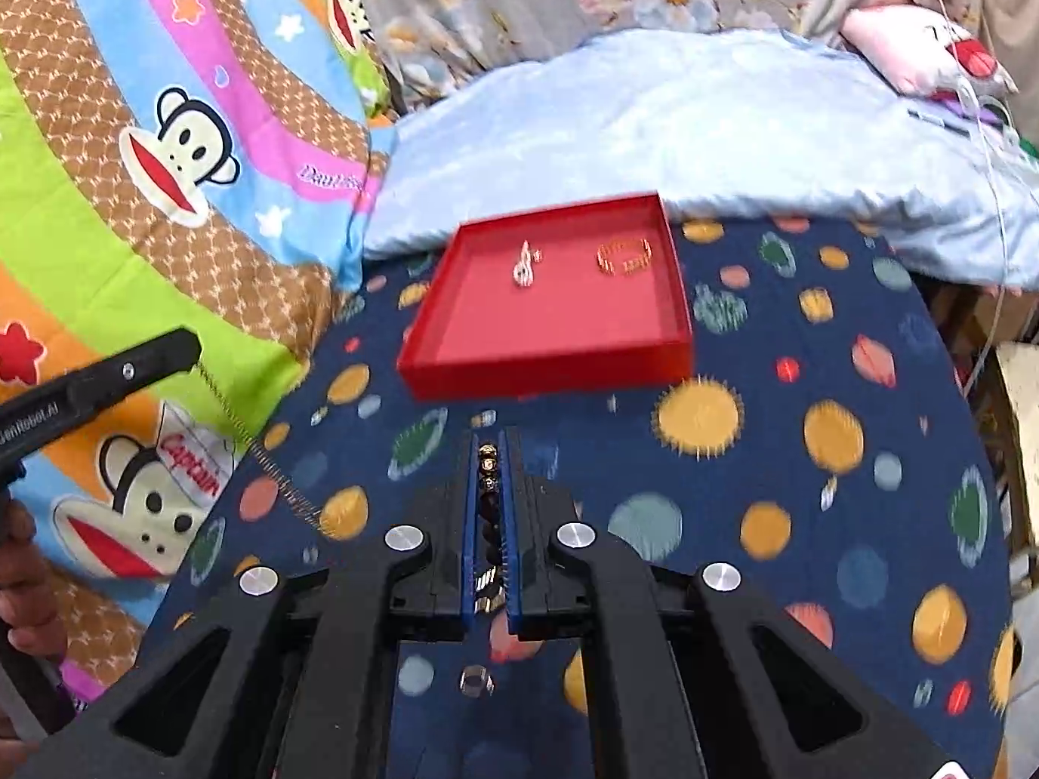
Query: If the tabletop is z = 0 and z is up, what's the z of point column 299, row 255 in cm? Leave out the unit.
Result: 7.1
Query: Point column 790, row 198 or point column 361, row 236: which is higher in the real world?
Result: point column 361, row 236
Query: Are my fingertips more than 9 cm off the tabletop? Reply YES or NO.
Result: YES
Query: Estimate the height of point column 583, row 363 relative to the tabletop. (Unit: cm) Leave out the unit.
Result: 3.6
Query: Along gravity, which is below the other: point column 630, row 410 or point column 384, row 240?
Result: point column 630, row 410
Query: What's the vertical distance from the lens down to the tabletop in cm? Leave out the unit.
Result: 29.0
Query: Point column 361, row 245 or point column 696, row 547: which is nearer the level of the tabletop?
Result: point column 696, row 547
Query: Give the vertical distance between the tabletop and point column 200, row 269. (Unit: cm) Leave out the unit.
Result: 14.1
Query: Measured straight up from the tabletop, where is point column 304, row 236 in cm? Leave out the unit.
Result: 8.2
